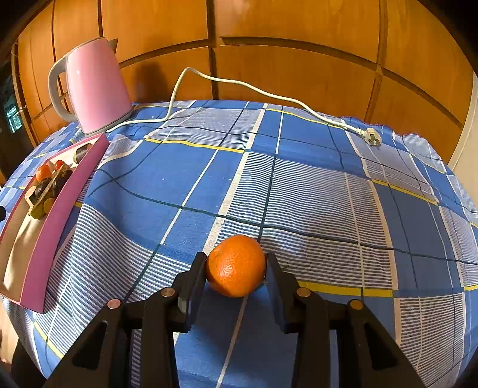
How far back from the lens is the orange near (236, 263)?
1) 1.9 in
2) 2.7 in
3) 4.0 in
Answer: 3
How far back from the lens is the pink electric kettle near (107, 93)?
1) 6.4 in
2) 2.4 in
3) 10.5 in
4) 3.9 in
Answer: 3
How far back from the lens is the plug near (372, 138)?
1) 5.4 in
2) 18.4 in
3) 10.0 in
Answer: 3
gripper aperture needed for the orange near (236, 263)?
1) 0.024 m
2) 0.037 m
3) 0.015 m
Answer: 2
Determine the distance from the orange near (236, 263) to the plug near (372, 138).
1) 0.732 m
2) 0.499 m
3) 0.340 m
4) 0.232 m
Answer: 3
